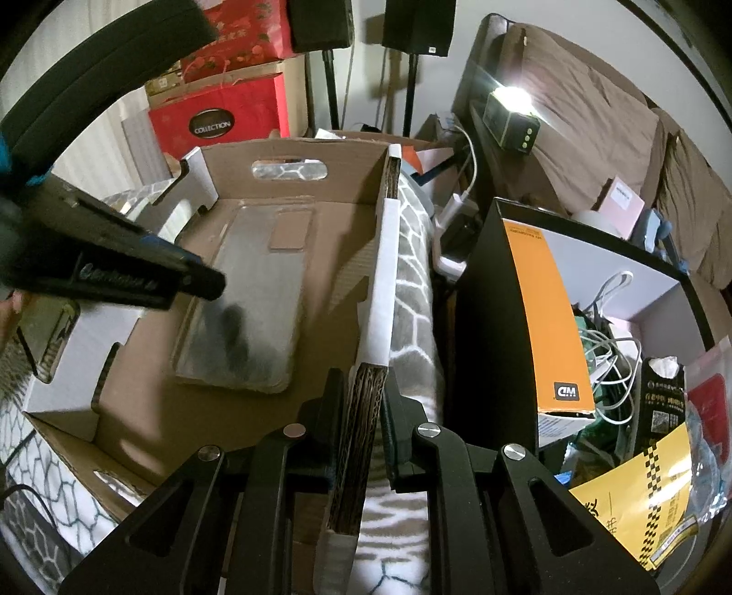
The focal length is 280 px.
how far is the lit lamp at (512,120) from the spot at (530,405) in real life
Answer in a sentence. The Euclidean distance from the spot at (530,405) to the lit lamp at (512,120) measures 17.4 in.
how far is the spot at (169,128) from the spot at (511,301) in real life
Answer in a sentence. The Euclidean distance from the spot at (511,301) to the spot at (169,128) measures 28.8 in.
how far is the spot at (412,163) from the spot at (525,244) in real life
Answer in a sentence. The Euclidean distance from the spot at (525,244) to the spot at (412,163) measures 19.9 in.
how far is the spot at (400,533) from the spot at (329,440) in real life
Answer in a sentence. The Euclidean distance from the spot at (329,440) to the spot at (400,533) measures 3.1 in.
